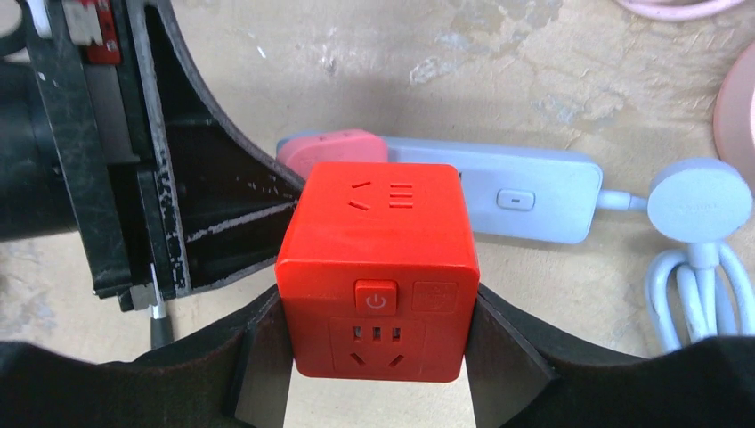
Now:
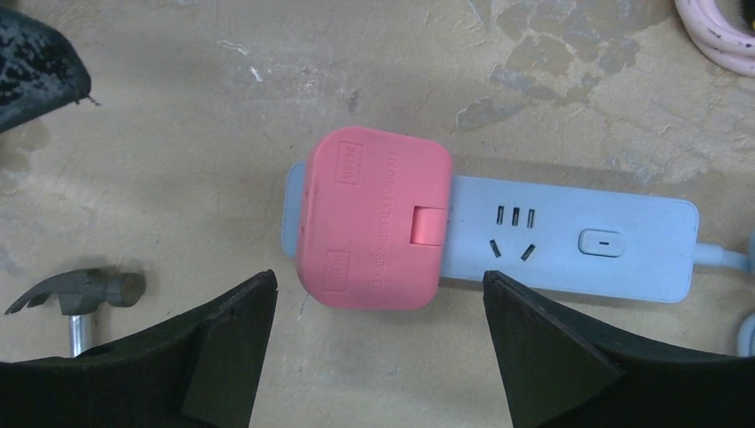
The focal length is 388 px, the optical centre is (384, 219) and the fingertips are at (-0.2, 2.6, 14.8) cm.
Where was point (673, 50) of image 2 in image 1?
[592, 3]
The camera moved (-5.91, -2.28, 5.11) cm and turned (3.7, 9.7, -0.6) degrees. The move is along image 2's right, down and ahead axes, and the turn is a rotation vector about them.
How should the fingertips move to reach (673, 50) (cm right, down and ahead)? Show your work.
Same point in image 1: (592, 3)
Lens distortion: small
Without the rotation = (592, 3) rotated by (-3.7, -9.7, 0.6) degrees = (511, 50)
Shift in x = 511 - 673 = -162 px
Pixels from centre = 511 - 384 = 127 px
Depth = (focal length * move right - pixels from centre * move ahead) / shift = (388 * (-5.91) - 127 * 5.11) / (-162) = (-2293.08 - 648.97) / (-162) = -2942.05 / (-162) = 18.2 cm
Right of the camera ≈ 13.8 cm
Down from the camera ≈ -8.0 cm
From the fingertips = (right, down, depth) - fingertips = (13.8, -8.0, 18.2) - (-0.2, 2.6, 14.8) = (14.0, -10.6, 3.4) cm
Between the fingers? no
